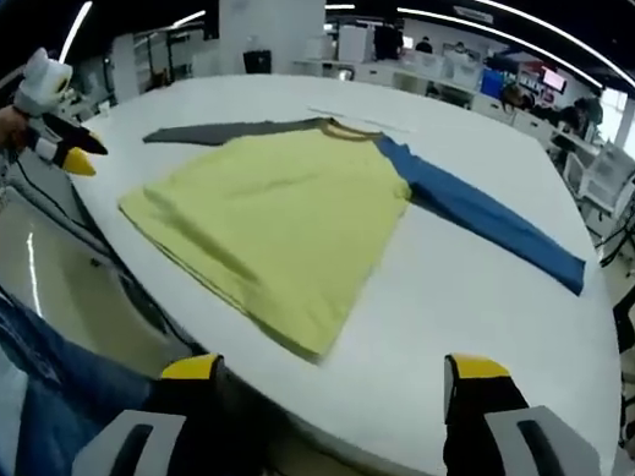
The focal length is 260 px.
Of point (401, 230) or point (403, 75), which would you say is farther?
point (403, 75)

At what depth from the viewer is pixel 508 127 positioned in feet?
2.556

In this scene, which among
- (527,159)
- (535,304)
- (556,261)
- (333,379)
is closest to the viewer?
(333,379)

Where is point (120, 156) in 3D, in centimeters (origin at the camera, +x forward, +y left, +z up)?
(48.2, 49.2, 20.5)

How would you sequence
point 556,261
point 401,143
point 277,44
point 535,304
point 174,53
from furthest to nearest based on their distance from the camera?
1. point 174,53
2. point 277,44
3. point 401,143
4. point 556,261
5. point 535,304

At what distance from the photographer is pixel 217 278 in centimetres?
22.9

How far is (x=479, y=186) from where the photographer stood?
37.4cm

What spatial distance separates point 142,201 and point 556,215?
710 mm

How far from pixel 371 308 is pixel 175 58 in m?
7.638

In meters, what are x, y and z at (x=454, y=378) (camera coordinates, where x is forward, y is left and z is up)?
(0.078, -0.052, -0.054)

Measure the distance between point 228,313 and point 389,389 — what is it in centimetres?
14.1

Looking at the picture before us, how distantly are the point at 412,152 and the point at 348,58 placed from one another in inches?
94.05

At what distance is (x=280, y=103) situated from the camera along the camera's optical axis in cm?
70.6

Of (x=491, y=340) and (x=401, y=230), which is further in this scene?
(x=401, y=230)

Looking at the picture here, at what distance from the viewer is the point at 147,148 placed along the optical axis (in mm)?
493

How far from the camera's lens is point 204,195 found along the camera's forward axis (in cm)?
32.9

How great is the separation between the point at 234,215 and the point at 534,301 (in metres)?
0.358

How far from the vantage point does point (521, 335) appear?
0.176 m

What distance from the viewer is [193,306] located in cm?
20.6

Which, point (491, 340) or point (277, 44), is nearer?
point (491, 340)

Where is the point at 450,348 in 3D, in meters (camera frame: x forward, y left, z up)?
(0.177, -0.108, -0.090)

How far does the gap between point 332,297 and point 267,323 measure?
2.31 inches

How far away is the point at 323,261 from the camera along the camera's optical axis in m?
0.245
